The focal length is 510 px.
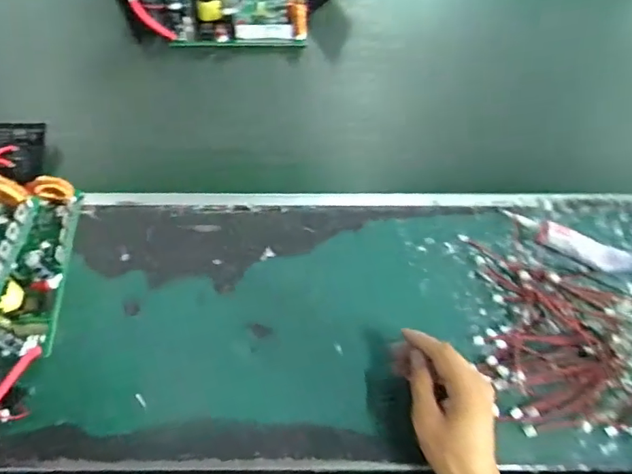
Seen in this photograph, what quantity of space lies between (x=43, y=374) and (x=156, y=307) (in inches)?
4.83

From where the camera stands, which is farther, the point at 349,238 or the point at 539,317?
the point at 349,238

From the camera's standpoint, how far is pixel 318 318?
52.6 cm

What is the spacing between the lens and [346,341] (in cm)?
51.3

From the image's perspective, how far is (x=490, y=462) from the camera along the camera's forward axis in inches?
16.76

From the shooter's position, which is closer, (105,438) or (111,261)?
(105,438)

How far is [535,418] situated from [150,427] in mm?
358

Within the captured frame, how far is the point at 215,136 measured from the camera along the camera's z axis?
881 millimetres

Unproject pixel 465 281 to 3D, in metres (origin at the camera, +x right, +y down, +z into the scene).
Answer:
(0.157, 0.046, 0.544)

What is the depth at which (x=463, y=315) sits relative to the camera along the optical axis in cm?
51.7

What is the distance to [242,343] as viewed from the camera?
51.1cm

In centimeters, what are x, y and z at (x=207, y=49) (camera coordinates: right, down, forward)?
(-15.5, -26.7, 71.3)

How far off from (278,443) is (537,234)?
34.3cm

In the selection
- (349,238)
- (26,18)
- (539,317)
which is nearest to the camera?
(539,317)

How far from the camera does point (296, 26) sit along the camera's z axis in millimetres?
702

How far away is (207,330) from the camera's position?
0.51m

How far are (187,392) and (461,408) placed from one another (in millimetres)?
252

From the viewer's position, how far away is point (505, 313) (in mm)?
526

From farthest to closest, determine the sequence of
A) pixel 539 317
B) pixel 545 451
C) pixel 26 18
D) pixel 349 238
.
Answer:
pixel 26 18 → pixel 349 238 → pixel 539 317 → pixel 545 451

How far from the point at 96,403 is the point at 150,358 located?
0.06 metres

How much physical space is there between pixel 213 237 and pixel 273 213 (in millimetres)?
73

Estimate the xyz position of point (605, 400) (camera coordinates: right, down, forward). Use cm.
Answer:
(26.8, 15.2, 48.6)

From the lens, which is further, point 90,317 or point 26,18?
point 26,18
